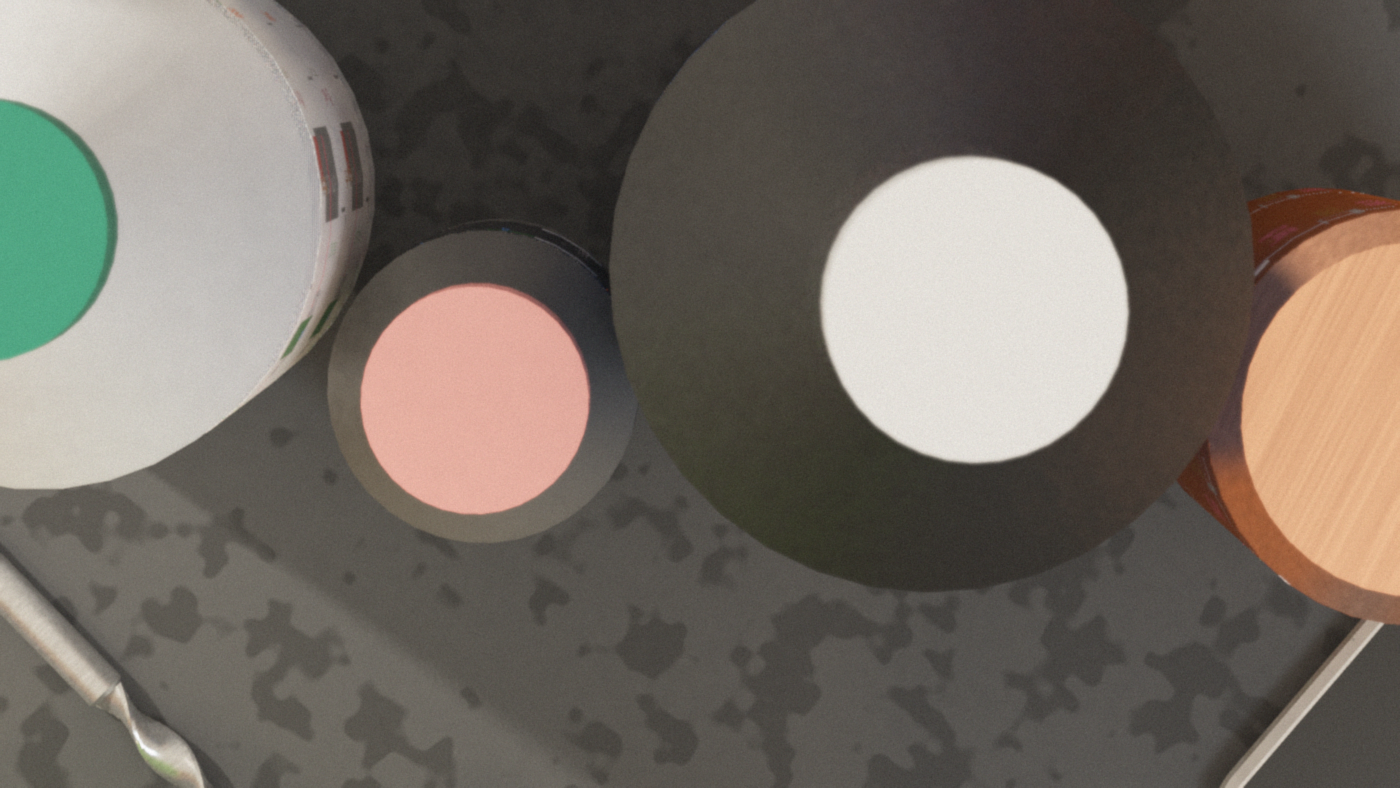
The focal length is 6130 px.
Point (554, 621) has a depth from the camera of 91.1 cm.
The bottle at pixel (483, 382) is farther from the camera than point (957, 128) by 13.4 cm.
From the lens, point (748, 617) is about 91.1 cm away.
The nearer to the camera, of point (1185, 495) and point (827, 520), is point (827, 520).
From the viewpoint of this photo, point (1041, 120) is 68.1 cm away.
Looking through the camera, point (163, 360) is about 73.8 cm away.
